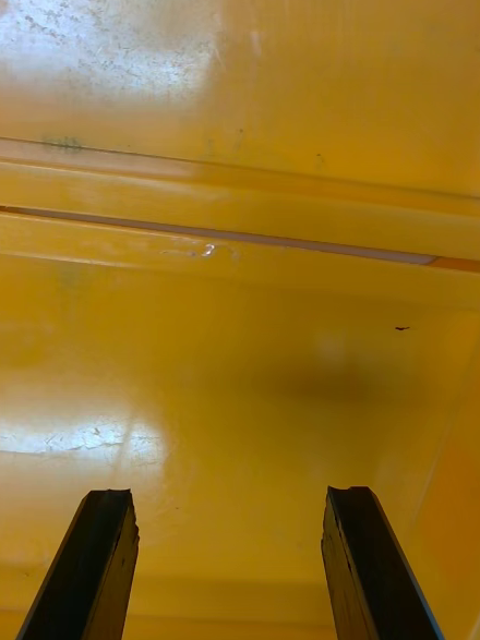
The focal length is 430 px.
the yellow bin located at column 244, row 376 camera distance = 9.5 in
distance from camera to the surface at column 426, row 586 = 10.8 in
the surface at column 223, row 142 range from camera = 7.7 in
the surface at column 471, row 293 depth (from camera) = 6.3 in
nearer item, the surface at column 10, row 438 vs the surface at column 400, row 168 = the surface at column 400, row 168
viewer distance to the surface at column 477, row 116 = 7.7 in
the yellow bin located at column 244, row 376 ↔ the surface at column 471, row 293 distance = 4.9 in
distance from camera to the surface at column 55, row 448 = 9.9 in
